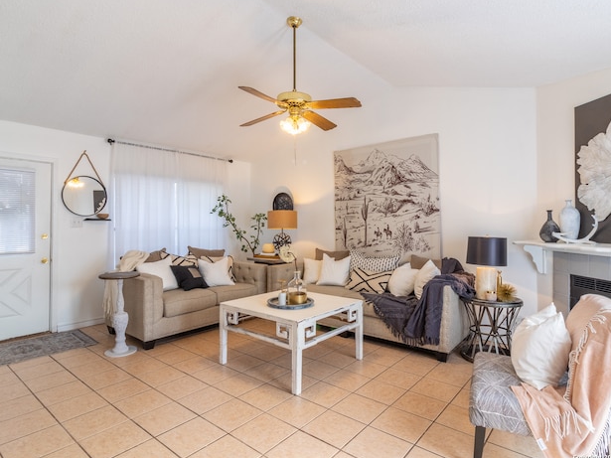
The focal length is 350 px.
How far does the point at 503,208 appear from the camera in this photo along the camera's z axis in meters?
3.65

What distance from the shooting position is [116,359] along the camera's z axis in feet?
10.7

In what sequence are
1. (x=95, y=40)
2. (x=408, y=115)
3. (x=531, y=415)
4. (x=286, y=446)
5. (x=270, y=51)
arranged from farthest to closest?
(x=408, y=115) → (x=270, y=51) → (x=95, y=40) → (x=286, y=446) → (x=531, y=415)

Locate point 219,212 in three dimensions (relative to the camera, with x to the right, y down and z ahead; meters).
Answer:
(-1.36, -0.27, 5.48)

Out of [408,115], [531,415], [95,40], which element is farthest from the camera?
[408,115]

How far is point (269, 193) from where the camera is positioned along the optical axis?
5.85 meters

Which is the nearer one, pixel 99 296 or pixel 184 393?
pixel 184 393

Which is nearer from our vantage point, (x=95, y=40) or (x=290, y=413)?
(x=290, y=413)

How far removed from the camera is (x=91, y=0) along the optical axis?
2444 mm

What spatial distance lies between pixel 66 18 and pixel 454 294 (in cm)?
383

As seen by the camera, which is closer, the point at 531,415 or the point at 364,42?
the point at 531,415

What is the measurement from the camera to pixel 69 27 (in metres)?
2.62

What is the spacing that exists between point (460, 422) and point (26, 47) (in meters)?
4.18

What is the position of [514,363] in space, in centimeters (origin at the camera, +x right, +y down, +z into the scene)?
(113, 73, 191)

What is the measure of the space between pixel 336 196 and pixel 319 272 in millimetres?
1169

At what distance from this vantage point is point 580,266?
9.79ft

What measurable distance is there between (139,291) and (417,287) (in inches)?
111

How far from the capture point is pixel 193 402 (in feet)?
8.07

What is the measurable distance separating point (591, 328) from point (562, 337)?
201 millimetres

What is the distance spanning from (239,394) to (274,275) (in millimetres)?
2119

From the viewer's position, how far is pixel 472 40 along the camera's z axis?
104 inches

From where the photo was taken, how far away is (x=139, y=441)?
2.01 meters

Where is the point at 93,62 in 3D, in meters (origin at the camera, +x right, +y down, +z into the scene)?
(-1.84, -1.45, 3.02)
